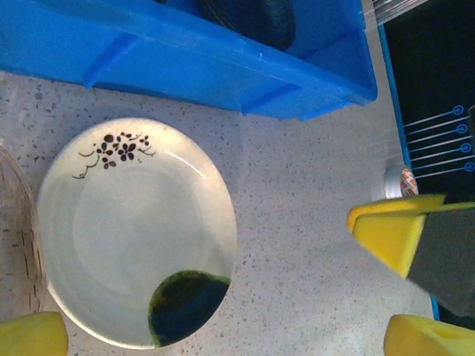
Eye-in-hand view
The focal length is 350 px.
[request] After a horizontal flip (left swapped with right), which half of the image would the patterned plate at (137, 219) be in, right or left?
[A] left [B] right
[reply] [B] right
[request] Which side, left or right, should the arm veer to deliberately nudge the patterned plate at (137, 219)?
[A] left [B] right
[reply] [A] left
